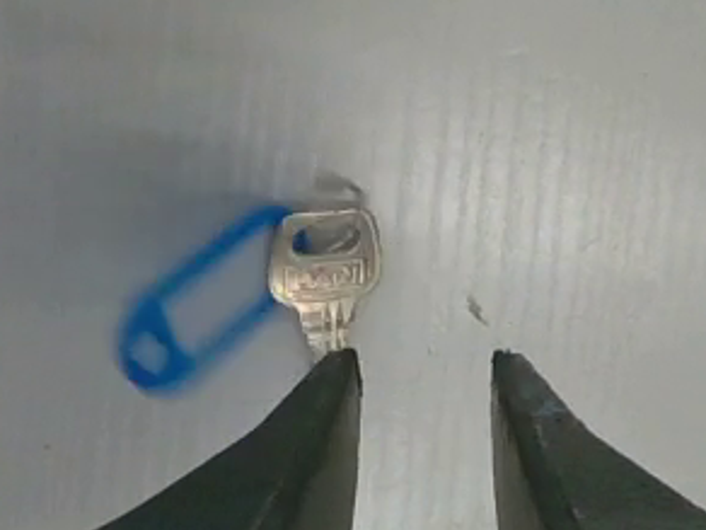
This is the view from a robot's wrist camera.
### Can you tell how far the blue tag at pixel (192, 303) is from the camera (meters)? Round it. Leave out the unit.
0.20

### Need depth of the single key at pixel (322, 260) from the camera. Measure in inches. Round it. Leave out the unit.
8

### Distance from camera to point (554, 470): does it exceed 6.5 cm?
yes

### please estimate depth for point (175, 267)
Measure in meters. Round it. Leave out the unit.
0.20

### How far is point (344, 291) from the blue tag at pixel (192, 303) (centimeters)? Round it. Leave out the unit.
3

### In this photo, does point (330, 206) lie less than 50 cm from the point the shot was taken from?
yes

